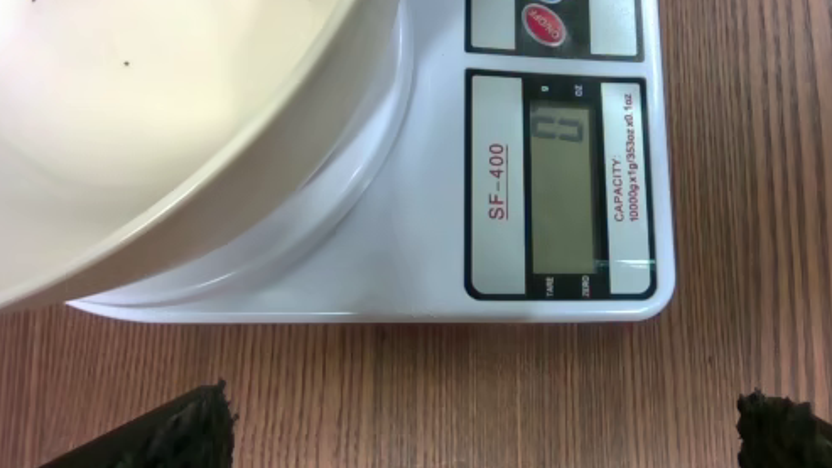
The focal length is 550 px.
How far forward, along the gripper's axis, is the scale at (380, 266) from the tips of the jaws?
0.061 m
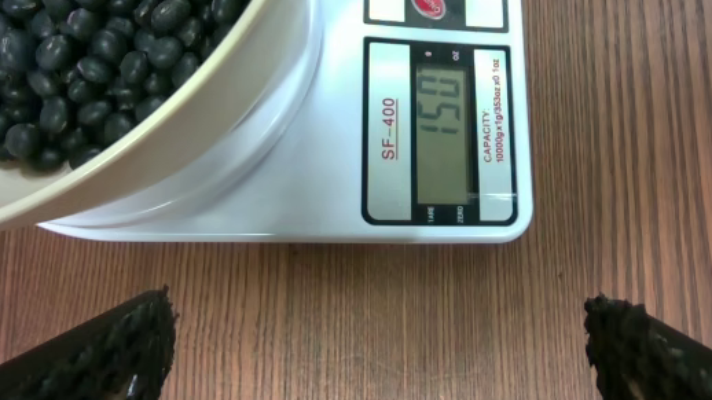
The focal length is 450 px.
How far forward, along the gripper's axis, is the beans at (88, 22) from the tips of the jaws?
0.055 m
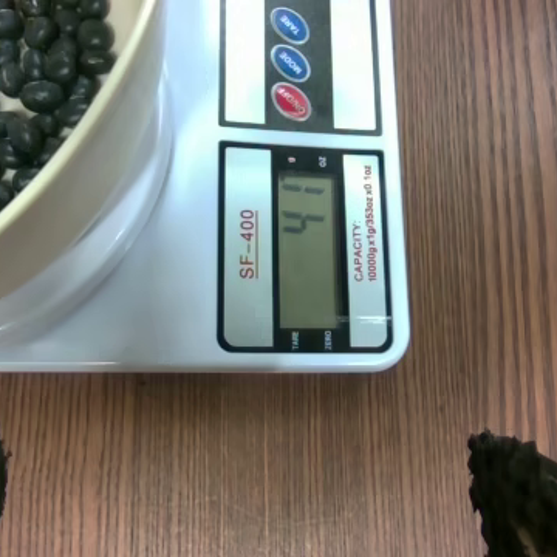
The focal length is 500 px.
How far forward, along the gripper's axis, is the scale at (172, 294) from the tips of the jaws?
0.066 m
